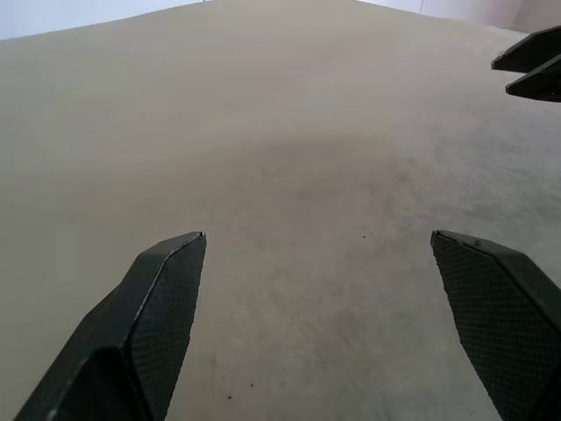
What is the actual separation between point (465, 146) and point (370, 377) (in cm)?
20.2

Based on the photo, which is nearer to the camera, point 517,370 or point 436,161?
point 517,370

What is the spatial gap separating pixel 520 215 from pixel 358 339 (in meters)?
0.137

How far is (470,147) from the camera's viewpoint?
0.258 metres

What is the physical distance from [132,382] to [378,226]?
6.28 inches

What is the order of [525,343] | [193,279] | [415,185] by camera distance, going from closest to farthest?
[525,343] < [193,279] < [415,185]

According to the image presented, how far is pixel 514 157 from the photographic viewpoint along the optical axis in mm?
249

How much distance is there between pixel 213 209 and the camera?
204mm

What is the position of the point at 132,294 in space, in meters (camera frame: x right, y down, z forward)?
(-0.027, 0.015, 0.064)

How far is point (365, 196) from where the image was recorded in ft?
0.705

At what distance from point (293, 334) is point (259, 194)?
9.5cm

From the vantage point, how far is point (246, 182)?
8.76 inches

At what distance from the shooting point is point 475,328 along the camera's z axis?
81 mm

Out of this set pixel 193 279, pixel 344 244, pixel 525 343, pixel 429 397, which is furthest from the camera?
pixel 344 244

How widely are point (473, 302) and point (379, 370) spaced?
0.209 feet

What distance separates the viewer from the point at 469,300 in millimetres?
83

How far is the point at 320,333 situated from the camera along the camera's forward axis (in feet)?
0.473

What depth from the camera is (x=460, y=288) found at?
8.8 centimetres

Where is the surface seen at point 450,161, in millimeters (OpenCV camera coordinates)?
(121, -35, 245)

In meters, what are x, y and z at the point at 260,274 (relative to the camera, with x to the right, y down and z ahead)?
(-0.010, 0.031, 0.169)

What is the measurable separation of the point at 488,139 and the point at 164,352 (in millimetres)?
283

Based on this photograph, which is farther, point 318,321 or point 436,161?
point 436,161

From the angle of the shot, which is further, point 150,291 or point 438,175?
point 438,175
